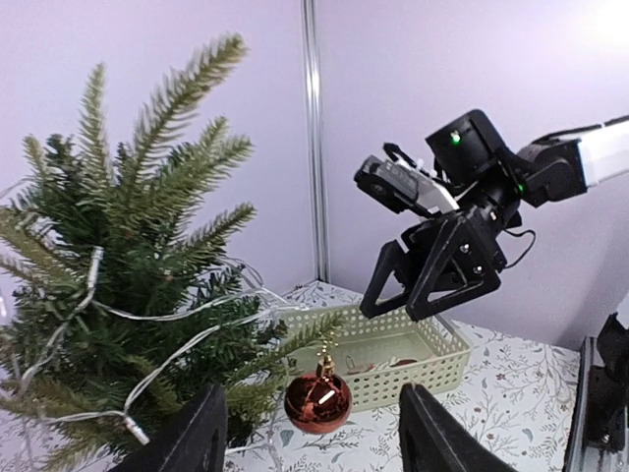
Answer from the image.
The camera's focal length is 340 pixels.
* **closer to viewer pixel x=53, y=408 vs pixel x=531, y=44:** pixel x=53, y=408
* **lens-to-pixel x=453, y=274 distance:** 0.248 meters
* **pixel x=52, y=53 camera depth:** 0.408 meters
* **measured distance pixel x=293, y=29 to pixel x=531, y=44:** 0.599 meters
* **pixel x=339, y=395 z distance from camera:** 0.206 meters
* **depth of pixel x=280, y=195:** 0.858 meters
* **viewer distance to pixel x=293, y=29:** 0.799 meters
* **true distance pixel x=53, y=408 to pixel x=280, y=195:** 0.756 meters
